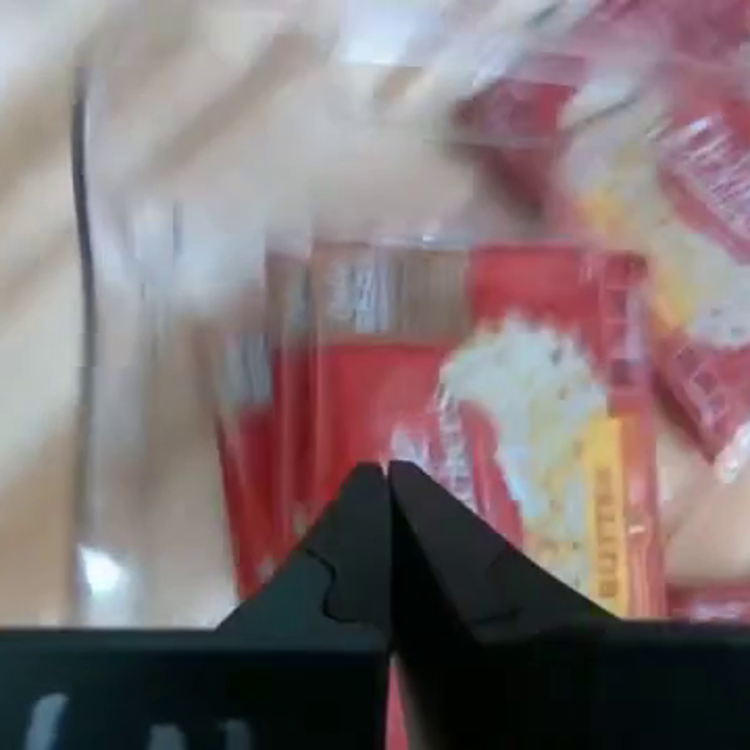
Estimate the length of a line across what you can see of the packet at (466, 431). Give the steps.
True size ≈ 9.7 cm
Edges: (316, 434), (652, 428)
Apparent size = √((652 − 316)² + (434 − 428)²) = 336 px
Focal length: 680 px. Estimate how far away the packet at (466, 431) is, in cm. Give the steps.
Depth = focal length × true size ÷ apparent size = 680 × 9.7 ÷ 336 = 19.6 cm
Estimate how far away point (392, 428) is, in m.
0.179
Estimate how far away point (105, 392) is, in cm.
21.3
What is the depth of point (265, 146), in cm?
22.4
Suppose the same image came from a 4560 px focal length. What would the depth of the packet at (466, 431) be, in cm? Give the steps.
Depth = focal length × true size ÷ apparent size = 4560 × 9.7 ÷ 336 = 131.6 cm
